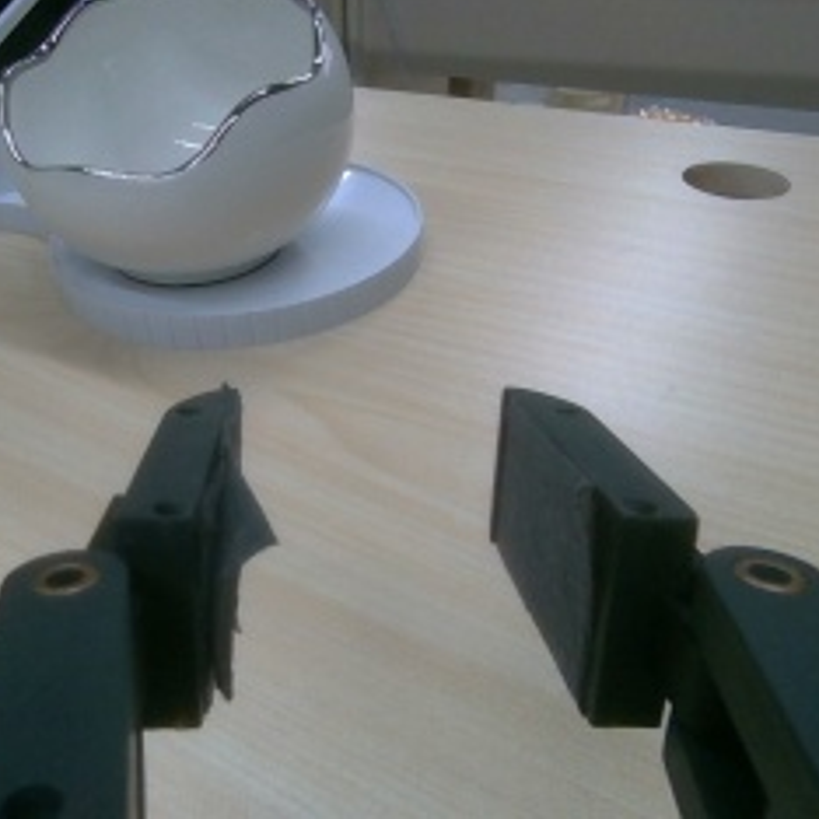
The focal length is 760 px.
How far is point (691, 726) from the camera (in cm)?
7.1
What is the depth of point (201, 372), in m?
0.280
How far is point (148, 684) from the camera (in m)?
0.075
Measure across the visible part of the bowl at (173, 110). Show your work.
Real span ≈ 12.7 cm
Edges: (5, 131), (348, 131)
Span in the image = 348 - 5 = 343 px
